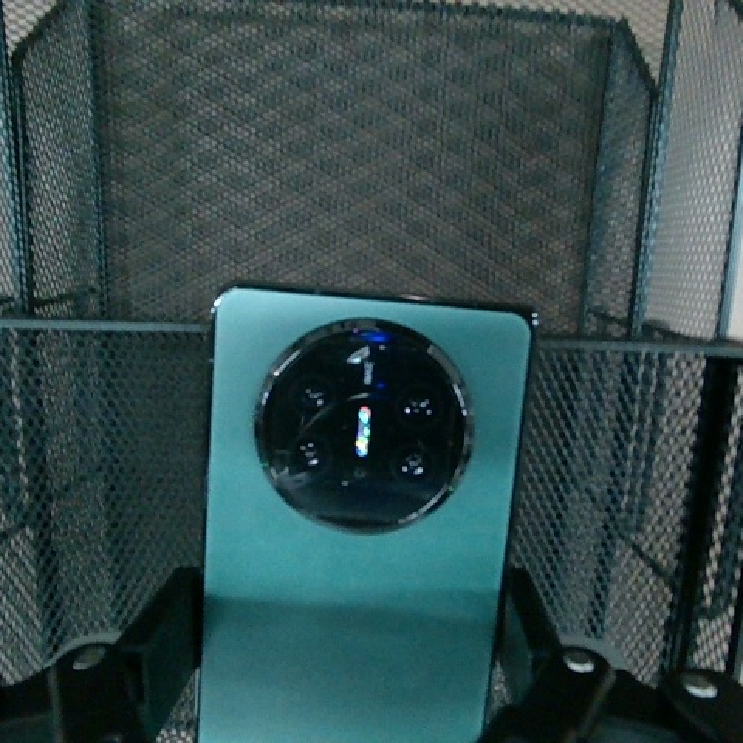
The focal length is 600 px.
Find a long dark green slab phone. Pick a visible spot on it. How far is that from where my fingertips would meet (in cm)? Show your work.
Where the fingertips would meet: at (356, 592), depth ≈ 16.4 cm
Long dark green slab phone: at (366, 421), depth ≈ 12.8 cm
Forward = object depth - fingertip depth = 12.8 - 16.4 = -3.6 cm
Right of the fingertips ≈ 0.5 cm
Down from the fingertips ≈ -5.0 cm
Distance = sqrt(forward^2 + right^2 + down^2) = sqrt((-3.6)^2 + 0.5^2 + (-5.0)^2) = 6.2 cm
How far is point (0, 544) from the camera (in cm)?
21.9
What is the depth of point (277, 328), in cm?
12.8
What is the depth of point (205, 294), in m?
0.291
